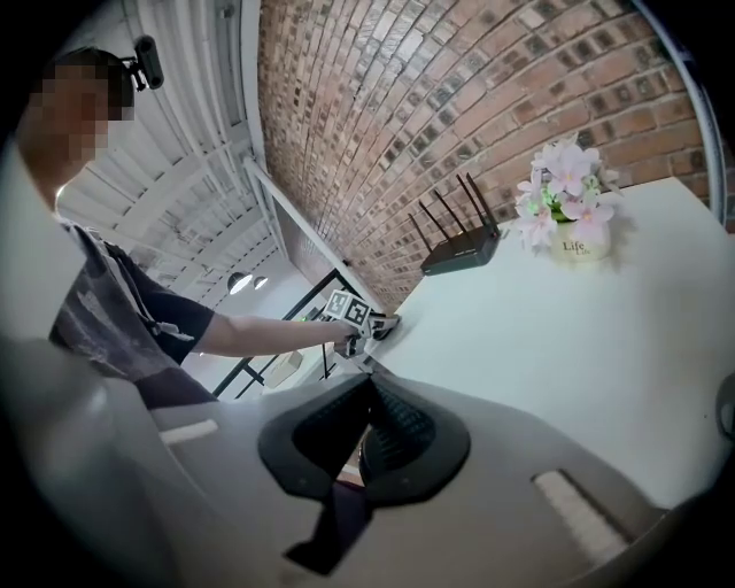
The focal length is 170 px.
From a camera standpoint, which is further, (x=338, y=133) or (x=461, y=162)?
(x=338, y=133)

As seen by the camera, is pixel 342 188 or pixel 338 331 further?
pixel 342 188

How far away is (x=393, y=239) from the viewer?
103.8cm

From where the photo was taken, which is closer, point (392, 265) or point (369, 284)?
point (392, 265)

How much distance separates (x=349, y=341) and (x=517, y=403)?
35.5 centimetres

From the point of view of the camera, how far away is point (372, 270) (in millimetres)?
1619

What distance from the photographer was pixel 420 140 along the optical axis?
487 millimetres

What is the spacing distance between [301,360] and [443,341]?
2.574ft

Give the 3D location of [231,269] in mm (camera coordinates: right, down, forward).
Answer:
(-3356, -455, 3461)

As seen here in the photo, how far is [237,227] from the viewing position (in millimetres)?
2824

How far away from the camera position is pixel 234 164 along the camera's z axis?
1361mm

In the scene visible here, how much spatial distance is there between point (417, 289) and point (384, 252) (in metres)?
0.69

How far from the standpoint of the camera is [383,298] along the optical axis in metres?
1.98

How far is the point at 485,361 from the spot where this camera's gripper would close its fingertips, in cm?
23.2

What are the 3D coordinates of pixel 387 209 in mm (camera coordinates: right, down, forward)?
(83, -424, 882)

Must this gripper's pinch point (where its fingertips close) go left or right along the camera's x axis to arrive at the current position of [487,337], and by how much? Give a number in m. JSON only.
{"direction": "right", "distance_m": 0.206}

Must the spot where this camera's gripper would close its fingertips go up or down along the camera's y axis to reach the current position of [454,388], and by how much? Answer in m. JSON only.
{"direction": "down", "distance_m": 0.106}

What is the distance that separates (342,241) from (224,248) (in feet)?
9.39

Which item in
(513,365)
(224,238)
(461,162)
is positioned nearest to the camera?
(513,365)

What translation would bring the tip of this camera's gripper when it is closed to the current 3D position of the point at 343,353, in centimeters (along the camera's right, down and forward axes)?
(-6.4, 11.1, 31.4)

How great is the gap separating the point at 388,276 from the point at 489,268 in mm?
1086

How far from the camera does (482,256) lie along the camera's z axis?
402 mm

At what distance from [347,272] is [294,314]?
68.0 centimetres

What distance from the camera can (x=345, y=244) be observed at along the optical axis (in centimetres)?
163.2

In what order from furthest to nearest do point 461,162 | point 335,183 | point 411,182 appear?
point 335,183
point 411,182
point 461,162

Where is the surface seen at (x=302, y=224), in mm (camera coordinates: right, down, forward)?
(-687, -632, 1590)

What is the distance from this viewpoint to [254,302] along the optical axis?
3.80m
